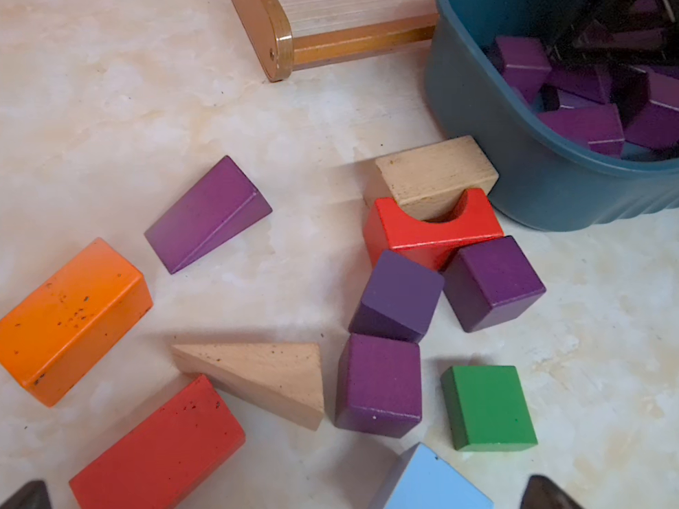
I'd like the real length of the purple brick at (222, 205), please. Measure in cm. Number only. 5.9
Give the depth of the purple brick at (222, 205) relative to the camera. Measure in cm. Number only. 23.2
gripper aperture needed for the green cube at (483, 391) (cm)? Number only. 3.2
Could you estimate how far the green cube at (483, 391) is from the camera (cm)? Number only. 19.5
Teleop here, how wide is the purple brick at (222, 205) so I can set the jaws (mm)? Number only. 32
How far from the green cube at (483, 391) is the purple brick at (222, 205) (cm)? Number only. 14.2
